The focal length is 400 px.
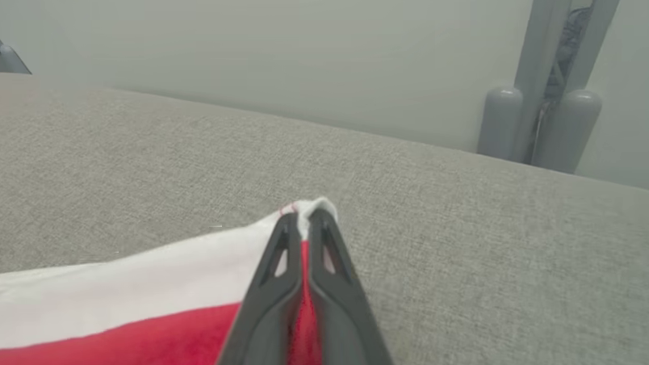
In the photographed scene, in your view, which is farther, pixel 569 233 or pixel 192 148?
pixel 192 148

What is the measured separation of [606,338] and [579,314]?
12 mm

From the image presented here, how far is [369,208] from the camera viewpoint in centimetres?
21.3

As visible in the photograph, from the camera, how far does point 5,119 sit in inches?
14.37

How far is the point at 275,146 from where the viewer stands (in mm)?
271

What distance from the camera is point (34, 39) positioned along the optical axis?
26.99 inches

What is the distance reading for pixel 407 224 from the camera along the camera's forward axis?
20.2 cm

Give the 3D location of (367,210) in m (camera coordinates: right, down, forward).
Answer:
(0.023, 0.015, 0.212)

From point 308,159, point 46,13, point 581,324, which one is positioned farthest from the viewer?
point 46,13

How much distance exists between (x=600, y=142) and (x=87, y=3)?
27.89 inches

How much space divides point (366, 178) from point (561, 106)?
0.33 m

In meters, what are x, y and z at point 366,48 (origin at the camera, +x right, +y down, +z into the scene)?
(0.050, -0.164, 0.492)

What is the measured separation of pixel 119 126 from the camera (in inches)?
12.59

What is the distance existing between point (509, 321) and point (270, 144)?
0.18 metres

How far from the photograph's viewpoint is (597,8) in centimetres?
37.8

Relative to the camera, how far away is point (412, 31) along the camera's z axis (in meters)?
0.46

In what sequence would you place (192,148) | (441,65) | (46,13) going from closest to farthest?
(192,148) < (441,65) < (46,13)

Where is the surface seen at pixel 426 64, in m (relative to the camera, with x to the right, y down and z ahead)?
(0.118, -0.139, 0.474)

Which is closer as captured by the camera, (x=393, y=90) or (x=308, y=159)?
(x=308, y=159)

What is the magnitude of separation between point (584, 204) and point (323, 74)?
39.9 centimetres

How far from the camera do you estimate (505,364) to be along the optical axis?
14.6 cm

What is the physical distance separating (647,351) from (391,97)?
0.42m
